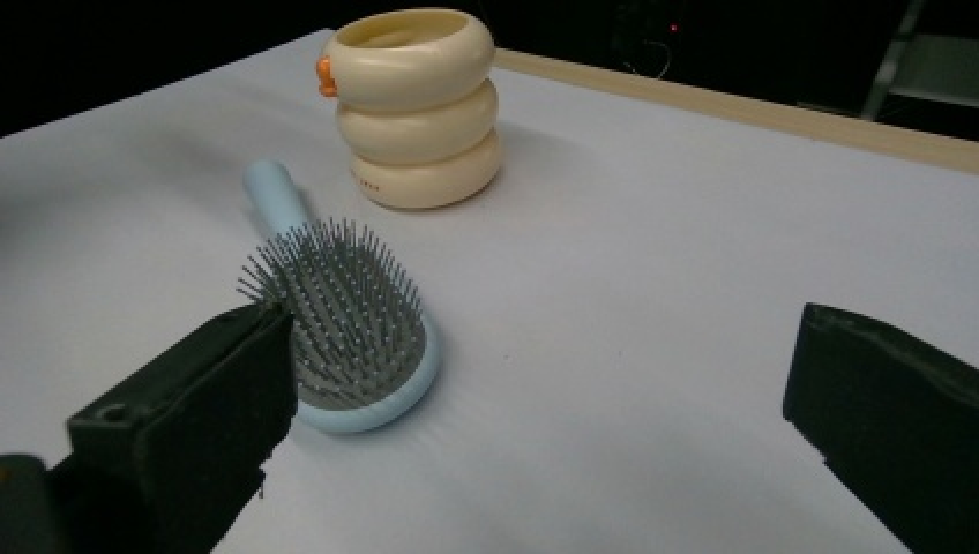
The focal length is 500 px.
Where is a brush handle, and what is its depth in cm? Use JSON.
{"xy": [273, 192], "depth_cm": 31.1}
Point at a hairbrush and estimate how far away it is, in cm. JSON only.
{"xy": [324, 271], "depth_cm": 22.0}
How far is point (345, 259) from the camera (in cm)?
22.5
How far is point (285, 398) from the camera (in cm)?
7.5
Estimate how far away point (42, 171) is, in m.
0.422
